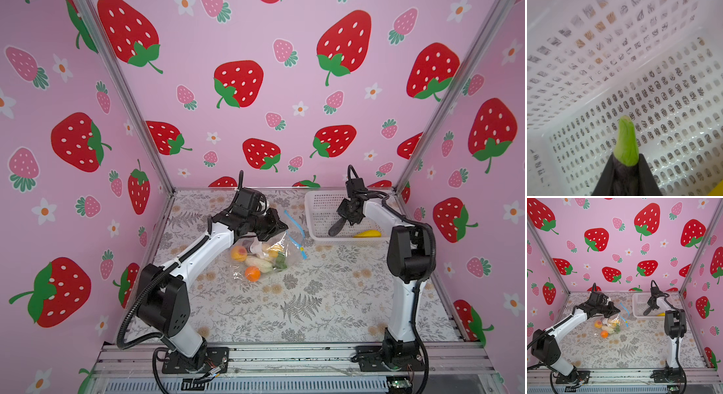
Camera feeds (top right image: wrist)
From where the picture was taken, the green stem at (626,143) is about 8.2 cm away.
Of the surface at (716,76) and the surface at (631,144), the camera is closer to the surface at (631,144).
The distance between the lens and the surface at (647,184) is 6.4 cm.
